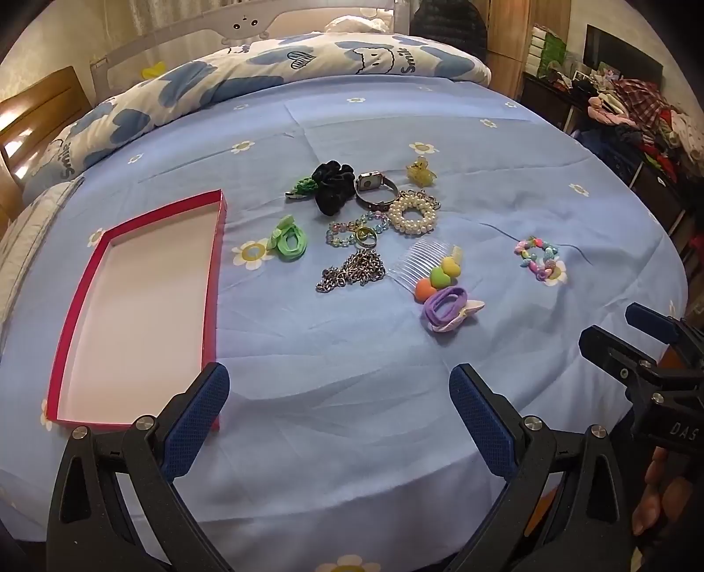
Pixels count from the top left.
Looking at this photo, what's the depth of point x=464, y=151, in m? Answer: 0.414 meters
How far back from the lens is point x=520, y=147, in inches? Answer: 17.7 inches
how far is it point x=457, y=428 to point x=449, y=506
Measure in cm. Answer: 5.8 centimeters
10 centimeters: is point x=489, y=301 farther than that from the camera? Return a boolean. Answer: True
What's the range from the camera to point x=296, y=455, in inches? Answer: 6.2 inches
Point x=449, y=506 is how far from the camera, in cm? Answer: 12.8 centimeters
